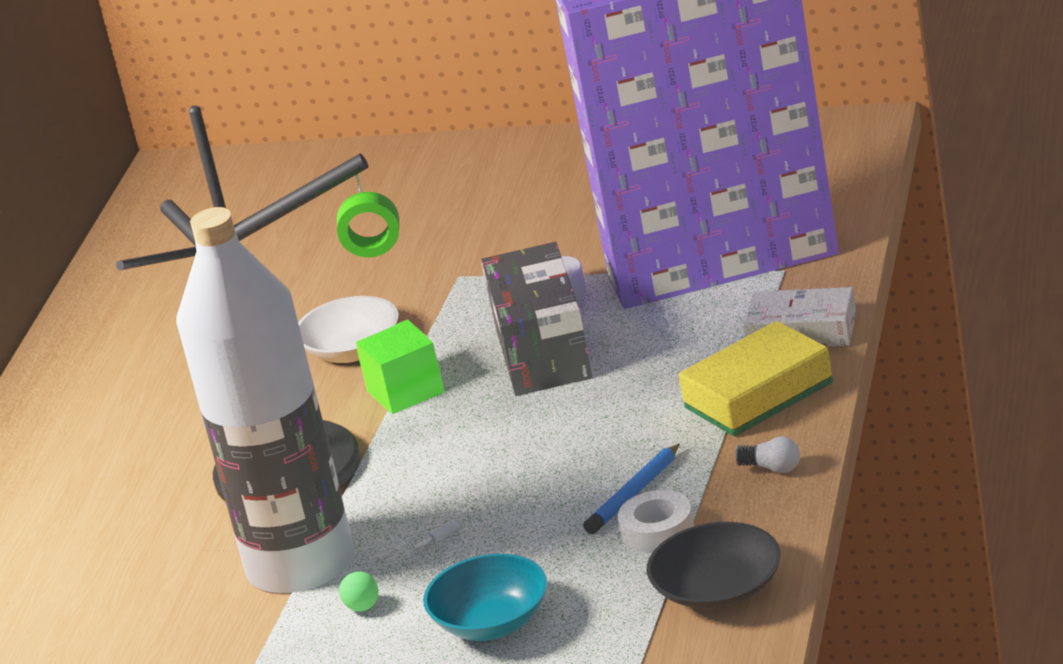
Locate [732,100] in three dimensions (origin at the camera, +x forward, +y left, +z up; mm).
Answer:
(2646, -169, 194)

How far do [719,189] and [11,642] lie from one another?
0.708 m

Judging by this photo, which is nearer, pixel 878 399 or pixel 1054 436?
pixel 878 399

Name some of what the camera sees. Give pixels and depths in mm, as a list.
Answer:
- bowl [713, 564]: 2370 mm

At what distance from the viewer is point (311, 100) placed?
3.089 meters

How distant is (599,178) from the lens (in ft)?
8.713

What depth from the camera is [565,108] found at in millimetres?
3037

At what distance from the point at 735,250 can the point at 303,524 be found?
510 millimetres

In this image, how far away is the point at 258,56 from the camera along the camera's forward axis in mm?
3073

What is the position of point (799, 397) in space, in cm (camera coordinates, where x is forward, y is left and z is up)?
(254.7, -21.6, -5.3)

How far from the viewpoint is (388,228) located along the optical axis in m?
2.471

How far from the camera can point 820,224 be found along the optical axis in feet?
8.926

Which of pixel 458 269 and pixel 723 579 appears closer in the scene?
pixel 723 579

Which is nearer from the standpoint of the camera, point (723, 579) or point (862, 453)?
point (723, 579)

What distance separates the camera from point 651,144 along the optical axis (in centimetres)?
265.1

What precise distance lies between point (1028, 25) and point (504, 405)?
7.061 ft

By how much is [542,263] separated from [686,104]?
18.2 centimetres

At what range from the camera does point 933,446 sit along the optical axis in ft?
10.378
